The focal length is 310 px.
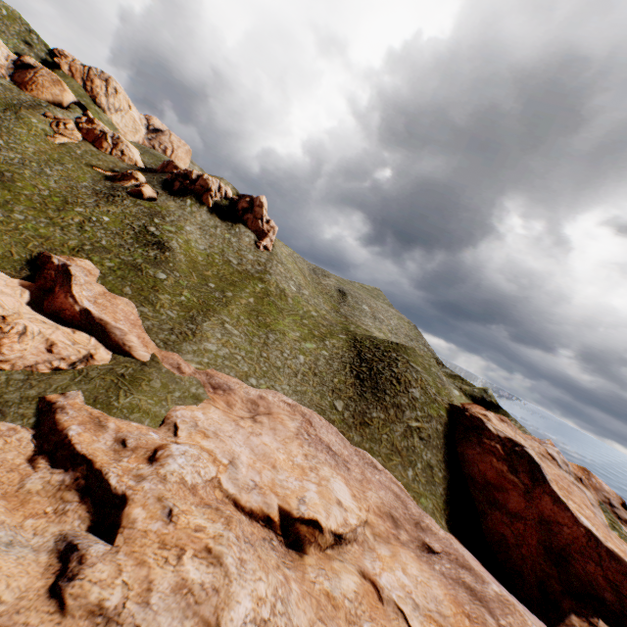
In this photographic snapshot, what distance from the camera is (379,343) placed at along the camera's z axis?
46.9 metres

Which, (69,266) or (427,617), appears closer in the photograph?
(427,617)

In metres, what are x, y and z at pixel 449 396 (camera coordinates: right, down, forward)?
(18.39, 11.22, 42.50)

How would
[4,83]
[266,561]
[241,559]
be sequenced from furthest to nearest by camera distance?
[4,83] > [266,561] > [241,559]

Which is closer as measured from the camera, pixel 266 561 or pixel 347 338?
pixel 266 561

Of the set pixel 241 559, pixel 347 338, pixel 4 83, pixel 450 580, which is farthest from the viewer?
pixel 4 83

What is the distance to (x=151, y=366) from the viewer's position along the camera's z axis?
2628 cm

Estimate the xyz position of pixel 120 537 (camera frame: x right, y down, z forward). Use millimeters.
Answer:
(-7848, 9127, 12781)

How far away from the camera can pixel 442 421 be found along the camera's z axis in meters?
38.5

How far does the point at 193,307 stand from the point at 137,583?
29.4 metres

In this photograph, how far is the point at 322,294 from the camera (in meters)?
71.1

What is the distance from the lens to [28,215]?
1478 inches

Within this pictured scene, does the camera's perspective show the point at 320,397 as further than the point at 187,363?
Yes

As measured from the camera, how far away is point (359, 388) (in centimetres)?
3812

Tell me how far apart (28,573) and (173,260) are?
3776cm

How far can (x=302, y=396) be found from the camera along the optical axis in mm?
33938

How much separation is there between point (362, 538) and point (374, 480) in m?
5.71

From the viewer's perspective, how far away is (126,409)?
860 inches

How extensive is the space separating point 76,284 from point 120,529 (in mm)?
23724

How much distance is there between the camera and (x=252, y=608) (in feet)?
39.7

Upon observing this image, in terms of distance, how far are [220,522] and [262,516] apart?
4.07m

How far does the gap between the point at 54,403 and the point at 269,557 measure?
1658 centimetres

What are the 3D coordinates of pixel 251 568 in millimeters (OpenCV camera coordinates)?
(-2670, 10952, 13453)
